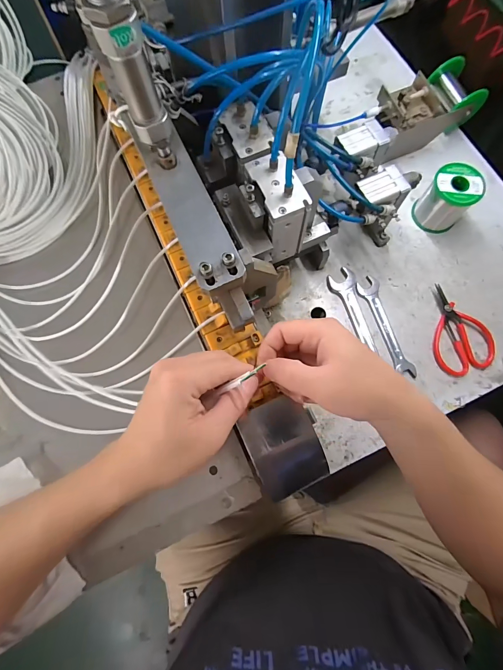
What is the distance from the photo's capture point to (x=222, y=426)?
227 millimetres

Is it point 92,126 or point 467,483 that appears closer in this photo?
point 467,483

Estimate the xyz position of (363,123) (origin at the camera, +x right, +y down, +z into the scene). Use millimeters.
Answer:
(156, -294, 423)

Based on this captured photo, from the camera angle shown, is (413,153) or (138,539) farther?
(413,153)

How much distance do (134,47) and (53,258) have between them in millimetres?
244

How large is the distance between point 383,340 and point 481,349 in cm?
14.0

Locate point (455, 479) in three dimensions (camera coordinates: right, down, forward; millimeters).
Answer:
(158, 111, 241)

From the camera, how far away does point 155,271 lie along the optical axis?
1.157 ft

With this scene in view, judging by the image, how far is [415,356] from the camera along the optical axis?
0.444 metres

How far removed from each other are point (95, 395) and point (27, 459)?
85 millimetres

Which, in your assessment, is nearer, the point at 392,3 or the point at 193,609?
the point at 193,609

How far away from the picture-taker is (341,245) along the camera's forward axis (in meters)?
0.486

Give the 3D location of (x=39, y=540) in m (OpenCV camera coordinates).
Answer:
(-0.136, 0.132, 0.207)

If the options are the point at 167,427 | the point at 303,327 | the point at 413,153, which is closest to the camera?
the point at 167,427

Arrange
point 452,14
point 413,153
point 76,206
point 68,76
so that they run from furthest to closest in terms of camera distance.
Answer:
1. point 452,14
2. point 413,153
3. point 68,76
4. point 76,206

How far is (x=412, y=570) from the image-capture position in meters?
0.426

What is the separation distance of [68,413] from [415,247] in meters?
0.514

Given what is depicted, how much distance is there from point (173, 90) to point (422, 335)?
42.3 centimetres

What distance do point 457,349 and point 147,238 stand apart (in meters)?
0.446

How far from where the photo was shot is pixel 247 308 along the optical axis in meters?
0.287

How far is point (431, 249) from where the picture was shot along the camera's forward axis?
0.481 meters

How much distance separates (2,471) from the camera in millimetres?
292

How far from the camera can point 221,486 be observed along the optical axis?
0.294 meters
